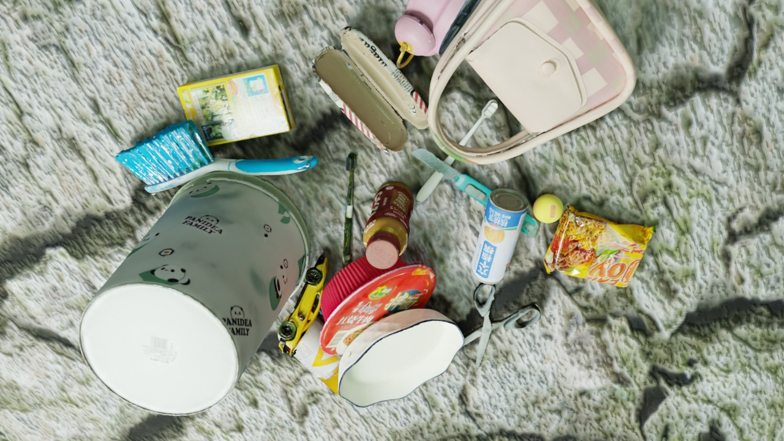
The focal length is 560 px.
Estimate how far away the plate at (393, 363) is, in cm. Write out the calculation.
Edges: (339, 395), (455, 322)
Real size parallel to the image plane ≈ 20.6 cm
Apparent size = √((455 - 339)² + (395 - 322)²) = 137 px
Distance from the camera = focal length · real size / apparent size = 560 · 20.6 / 137 = 84.2 cm
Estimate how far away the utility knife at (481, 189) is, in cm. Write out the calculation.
Edges: (417, 149), (537, 230)
Real size parallel to the image plane ≈ 20.2 cm
Apparent size = √((537 - 417)² + (230 - 149)²) = 145 px
Distance from the camera = focal length · real size / apparent size = 560 · 20.2 / 145 = 78.0 cm
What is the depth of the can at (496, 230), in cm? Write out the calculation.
Edges: (513, 189), (486, 284)
Real size parallel to the image plane ≈ 13.7 cm
Apparent size = √((513 - 486)² + (284 - 189)²) = 99 px
Distance from the camera = focal length · real size / apparent size = 560 · 13.7 / 99 = 77.5 cm
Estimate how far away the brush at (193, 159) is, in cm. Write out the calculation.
Edges: (143, 181), (316, 157)
Real size parallel to the image plane ≈ 22.9 cm
Apparent size = √((316 - 143)² + (181 - 157)²) = 175 px
Distance from the camera = focal length · real size / apparent size = 560 · 22.9 / 175 = 73.3 cm
